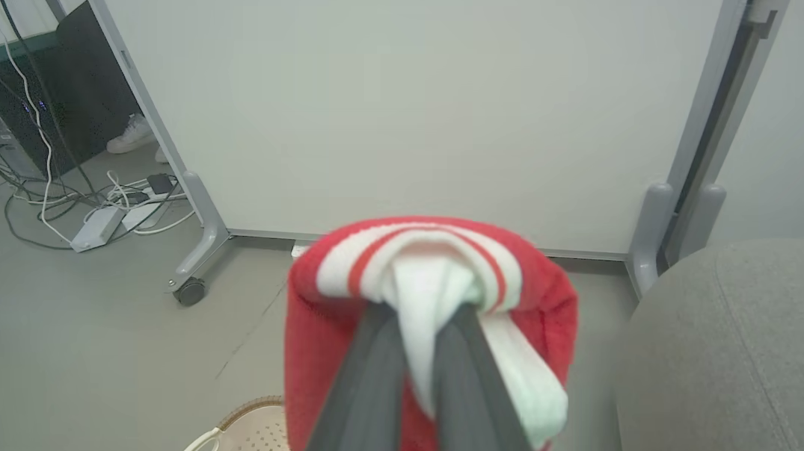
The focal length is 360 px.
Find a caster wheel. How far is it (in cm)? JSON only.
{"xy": [190, 293], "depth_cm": 81.1}
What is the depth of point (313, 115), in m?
0.666
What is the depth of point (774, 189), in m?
0.566
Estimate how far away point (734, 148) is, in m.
0.544
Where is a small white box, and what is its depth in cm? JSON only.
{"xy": [93, 235], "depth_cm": 104.1}
